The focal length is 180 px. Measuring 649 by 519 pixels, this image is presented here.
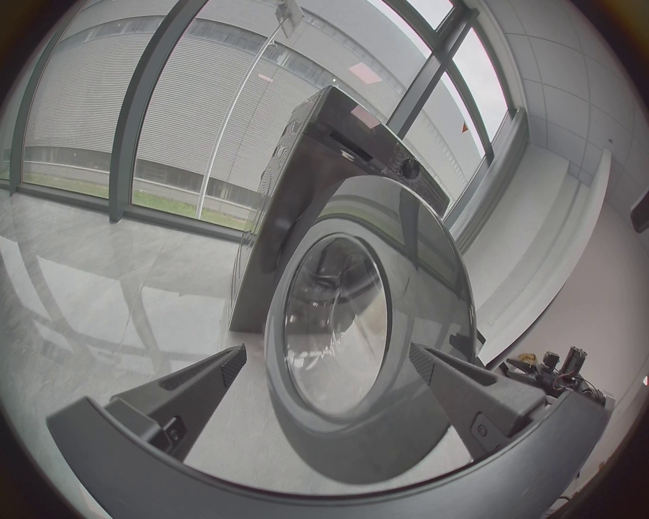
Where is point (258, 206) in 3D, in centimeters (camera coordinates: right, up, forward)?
(-19.9, 15.8, 50.5)

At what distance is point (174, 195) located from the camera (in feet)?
2.77

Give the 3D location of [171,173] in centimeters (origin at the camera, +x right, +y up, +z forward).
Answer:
(-89.0, 50.4, 76.3)

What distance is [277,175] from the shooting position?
15.11 inches

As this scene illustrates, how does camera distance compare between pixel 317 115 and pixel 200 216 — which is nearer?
pixel 317 115

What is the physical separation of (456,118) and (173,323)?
2348 millimetres

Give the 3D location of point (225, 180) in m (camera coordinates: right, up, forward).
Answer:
(-0.594, 0.476, 0.928)

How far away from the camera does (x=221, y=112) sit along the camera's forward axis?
0.68 m

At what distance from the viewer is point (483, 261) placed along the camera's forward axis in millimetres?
1899

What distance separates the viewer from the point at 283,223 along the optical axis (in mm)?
420

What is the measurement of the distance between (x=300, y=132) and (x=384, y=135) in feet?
0.65

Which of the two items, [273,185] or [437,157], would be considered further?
[437,157]

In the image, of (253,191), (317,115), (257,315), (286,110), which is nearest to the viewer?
(317,115)

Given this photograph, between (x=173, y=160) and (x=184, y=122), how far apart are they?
223 mm

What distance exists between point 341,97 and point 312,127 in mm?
89

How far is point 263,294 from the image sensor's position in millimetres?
542

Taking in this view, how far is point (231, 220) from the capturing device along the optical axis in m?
1.09

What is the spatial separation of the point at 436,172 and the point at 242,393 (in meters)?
2.01

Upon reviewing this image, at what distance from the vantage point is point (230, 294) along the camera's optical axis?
76.9 cm

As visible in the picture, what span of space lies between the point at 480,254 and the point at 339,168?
2.65 m

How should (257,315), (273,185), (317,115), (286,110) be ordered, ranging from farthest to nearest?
(286,110) → (257,315) → (273,185) → (317,115)

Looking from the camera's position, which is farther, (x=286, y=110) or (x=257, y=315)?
(x=286, y=110)

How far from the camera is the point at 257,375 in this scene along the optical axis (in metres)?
0.54
